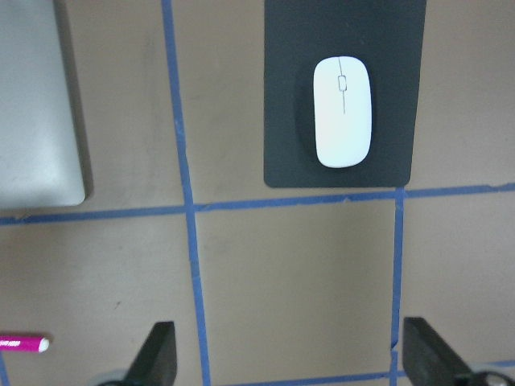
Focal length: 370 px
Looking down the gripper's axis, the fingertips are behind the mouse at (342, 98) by 22.7 cm.
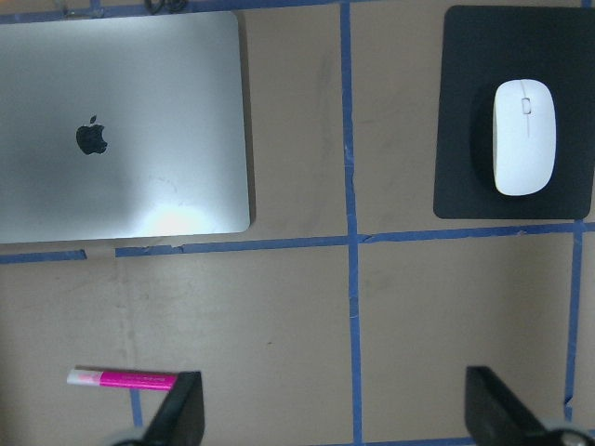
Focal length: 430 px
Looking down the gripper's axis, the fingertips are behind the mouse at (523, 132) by 26.8 cm.
